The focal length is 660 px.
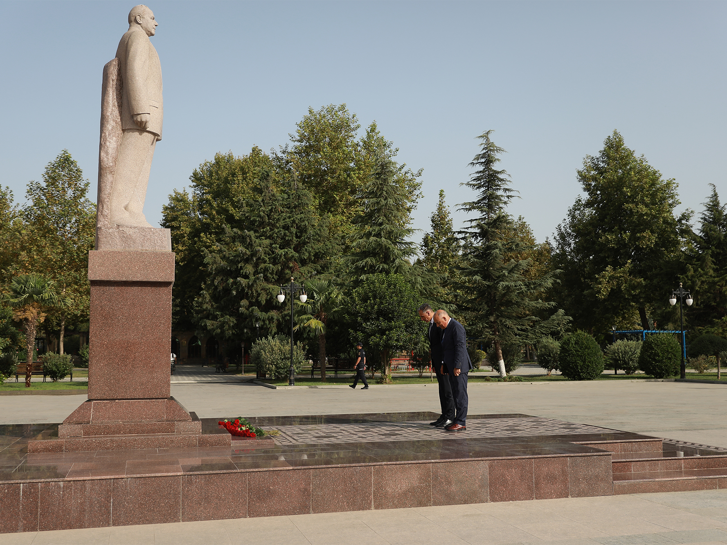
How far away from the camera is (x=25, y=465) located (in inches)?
254

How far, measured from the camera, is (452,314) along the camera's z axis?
33876 millimetres

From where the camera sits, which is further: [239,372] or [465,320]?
[239,372]

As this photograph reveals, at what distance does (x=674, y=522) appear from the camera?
6.03 m

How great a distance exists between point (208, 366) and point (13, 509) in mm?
52730

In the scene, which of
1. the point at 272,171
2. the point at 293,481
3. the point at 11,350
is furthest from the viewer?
the point at 272,171

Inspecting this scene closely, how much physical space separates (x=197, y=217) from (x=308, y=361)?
2109cm

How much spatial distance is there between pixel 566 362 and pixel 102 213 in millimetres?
26604

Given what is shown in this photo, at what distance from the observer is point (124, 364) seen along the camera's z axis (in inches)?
303

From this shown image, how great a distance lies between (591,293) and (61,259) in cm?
3369

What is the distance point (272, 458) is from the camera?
22.5 ft

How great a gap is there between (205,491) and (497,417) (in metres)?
6.41

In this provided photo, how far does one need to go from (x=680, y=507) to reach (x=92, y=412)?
631 centimetres

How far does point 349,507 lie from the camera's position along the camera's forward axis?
6476 millimetres

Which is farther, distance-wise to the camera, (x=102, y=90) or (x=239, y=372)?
(x=239, y=372)

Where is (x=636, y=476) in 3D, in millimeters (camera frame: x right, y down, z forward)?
(3186, 2388, 7762)

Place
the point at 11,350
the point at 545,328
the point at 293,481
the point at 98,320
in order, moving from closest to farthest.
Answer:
the point at 293,481 → the point at 98,320 → the point at 11,350 → the point at 545,328

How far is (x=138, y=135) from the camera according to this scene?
8.40 m

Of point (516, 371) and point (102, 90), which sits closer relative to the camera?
point (102, 90)

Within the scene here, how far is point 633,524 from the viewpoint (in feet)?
19.5

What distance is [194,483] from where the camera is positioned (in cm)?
606

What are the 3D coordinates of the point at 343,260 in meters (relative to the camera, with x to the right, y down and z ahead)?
(-1.01, -0.61, 32.97)

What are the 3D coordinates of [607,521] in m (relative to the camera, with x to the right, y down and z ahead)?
(2.22, 2.27, 6.06)
